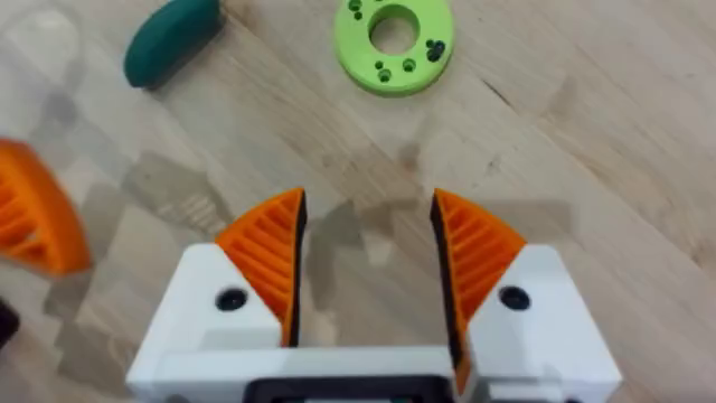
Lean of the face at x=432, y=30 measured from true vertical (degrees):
88
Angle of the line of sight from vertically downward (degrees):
4
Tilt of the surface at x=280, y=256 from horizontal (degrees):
65
